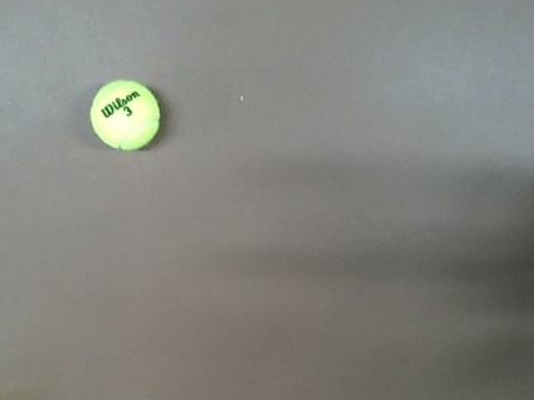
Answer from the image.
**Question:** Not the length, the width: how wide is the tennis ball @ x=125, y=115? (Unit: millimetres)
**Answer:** roughly 66 millimetres

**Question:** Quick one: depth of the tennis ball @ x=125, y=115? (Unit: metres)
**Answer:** The tennis ball @ x=125, y=115 sits about 0.48 metres away.

